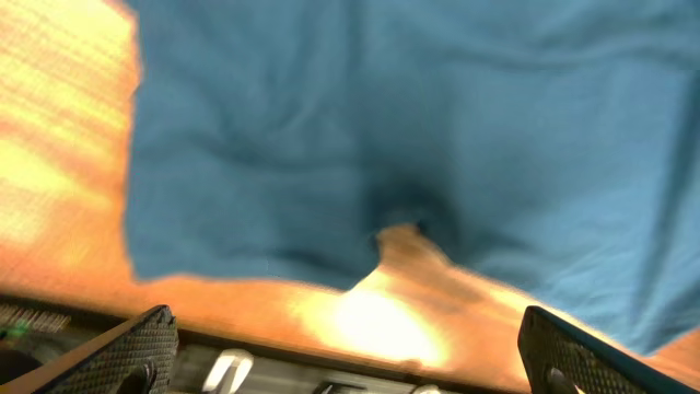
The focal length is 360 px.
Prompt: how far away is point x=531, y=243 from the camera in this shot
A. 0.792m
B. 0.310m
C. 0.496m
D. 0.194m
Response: B. 0.310m

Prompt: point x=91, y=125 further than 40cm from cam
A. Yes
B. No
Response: B. No

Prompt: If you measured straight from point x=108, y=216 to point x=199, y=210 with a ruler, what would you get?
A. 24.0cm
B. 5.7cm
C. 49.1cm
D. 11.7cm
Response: B. 5.7cm

